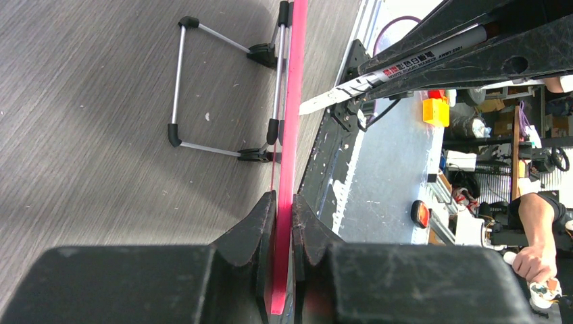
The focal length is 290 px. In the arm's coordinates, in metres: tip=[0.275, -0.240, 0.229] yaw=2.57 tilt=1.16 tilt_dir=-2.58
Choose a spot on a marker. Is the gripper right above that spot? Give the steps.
Marker: at (474, 36)
Spot straight below the gripper: (139, 197)
Offset right in the picture: about 0.075 m
Offset up in the picture: about 0.087 m
Picture right, in the arm's axes = (cos(yaw), sin(yaw)) = (cos(2.57), sin(2.57)) = (-0.841, 0.541)
Picture up, in the arm's axes = (-sin(yaw), cos(yaw)) = (-0.541, -0.841)
Move = offset right * picture right + offset up * picture up = 0.075 * (-0.841, 0.541) + 0.087 * (-0.541, -0.841) = (-0.110, -0.033) m
New position = tip + move = (0.275, -0.240) + (-0.110, -0.033) = (0.165, -0.273) m
Length of the move = sqrt((-0.110)^2 + (-0.033)^2) = 0.115 m
Lined up (within 0.02 m)? 0.115 >= 0.02, so no
